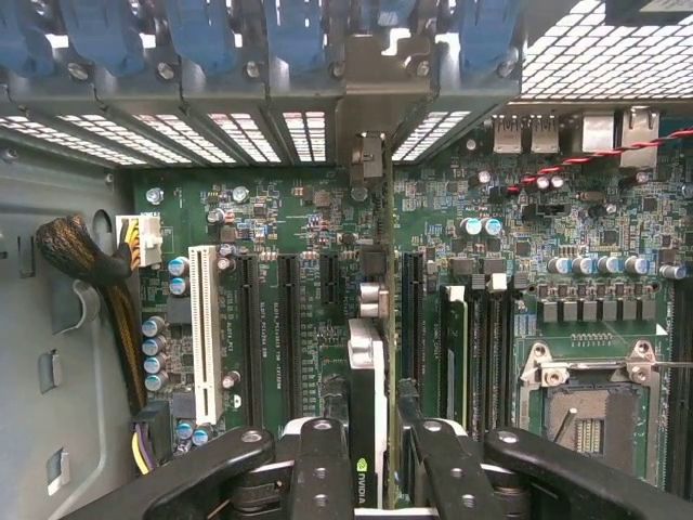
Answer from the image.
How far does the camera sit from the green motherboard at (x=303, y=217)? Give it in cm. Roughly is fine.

Depth: 21 cm.

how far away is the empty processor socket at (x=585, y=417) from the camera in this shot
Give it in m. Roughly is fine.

Maybe 0.22 m.

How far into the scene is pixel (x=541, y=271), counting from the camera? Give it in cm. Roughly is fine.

22 cm.

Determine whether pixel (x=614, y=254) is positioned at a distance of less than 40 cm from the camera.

Yes

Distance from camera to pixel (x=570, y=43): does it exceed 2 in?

Yes

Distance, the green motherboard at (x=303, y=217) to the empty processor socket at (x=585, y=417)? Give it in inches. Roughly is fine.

Around 7 in, point to point.

